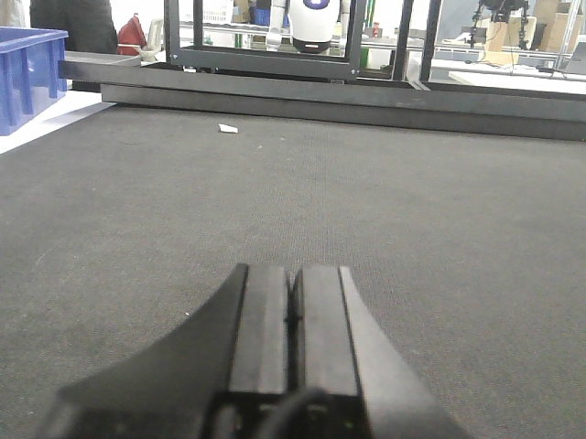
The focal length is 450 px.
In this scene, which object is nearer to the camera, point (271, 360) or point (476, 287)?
point (271, 360)

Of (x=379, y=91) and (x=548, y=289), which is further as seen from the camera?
(x=379, y=91)

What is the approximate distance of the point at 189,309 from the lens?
343 mm

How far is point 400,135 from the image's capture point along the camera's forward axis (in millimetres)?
899

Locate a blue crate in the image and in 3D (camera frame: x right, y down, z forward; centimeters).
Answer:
(27, 73), at (-45.5, -22.5, 81.6)

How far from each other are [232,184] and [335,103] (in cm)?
44.5

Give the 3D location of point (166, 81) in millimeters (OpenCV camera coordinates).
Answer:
(-246, -249, 963)

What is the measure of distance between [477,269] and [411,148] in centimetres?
41.8

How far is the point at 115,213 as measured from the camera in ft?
1.610

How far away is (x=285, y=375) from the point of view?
7.8 centimetres

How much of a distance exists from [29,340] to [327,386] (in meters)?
0.291

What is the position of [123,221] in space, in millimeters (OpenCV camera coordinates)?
(-166, 24, 473)

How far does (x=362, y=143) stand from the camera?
835 mm

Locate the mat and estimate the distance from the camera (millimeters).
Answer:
(413, 201), 583 millimeters

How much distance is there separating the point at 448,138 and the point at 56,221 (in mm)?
730

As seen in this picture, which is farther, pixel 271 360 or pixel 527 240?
pixel 527 240

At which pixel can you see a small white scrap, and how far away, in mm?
(228, 128), 841 mm

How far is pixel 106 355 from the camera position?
0.293 m

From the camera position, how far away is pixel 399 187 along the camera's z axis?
0.627m

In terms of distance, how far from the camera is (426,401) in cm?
7.1
